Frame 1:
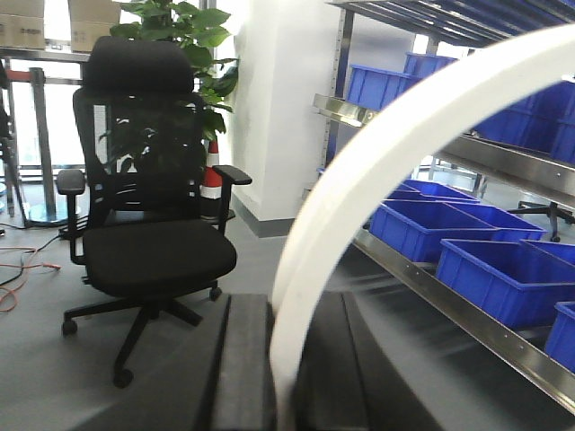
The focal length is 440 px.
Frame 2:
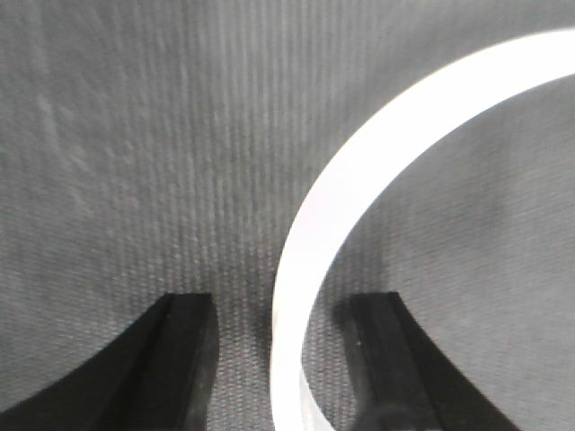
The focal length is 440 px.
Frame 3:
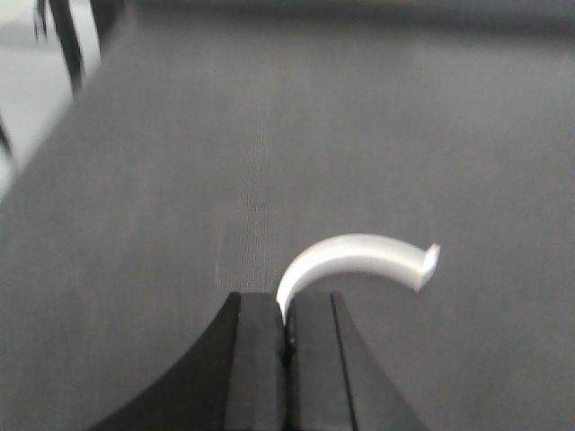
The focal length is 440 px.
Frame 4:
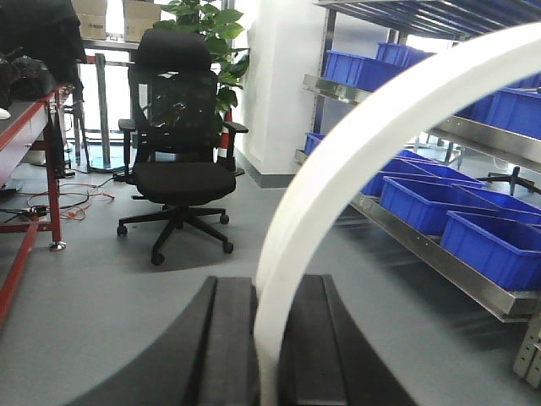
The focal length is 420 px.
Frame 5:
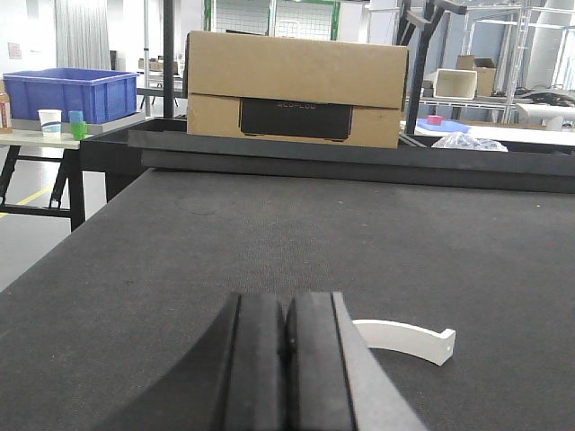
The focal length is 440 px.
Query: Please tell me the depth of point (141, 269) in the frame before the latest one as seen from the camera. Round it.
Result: about 2.0 m
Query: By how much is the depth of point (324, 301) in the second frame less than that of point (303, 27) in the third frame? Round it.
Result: 0.6 m
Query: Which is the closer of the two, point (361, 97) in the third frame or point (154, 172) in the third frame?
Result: point (154, 172) in the third frame
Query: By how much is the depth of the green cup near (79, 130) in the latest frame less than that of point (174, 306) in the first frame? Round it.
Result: 0.4 m
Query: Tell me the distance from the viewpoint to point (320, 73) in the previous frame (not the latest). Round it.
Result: about 2.8 m
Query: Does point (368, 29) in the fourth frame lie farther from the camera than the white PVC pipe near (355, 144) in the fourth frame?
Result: yep
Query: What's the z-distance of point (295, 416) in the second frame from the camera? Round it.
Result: about 0.1 m
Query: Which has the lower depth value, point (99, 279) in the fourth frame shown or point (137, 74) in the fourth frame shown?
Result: point (99, 279) in the fourth frame shown
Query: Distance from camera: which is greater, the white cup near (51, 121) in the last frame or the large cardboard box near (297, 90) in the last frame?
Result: the white cup
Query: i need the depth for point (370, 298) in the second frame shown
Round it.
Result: about 0.1 m
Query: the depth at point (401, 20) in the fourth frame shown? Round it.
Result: about 2.5 m
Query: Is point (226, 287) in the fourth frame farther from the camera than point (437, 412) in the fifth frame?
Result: nope
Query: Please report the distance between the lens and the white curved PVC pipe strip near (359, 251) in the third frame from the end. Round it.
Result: about 0.4 m
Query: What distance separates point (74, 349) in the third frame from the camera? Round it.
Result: about 0.3 m
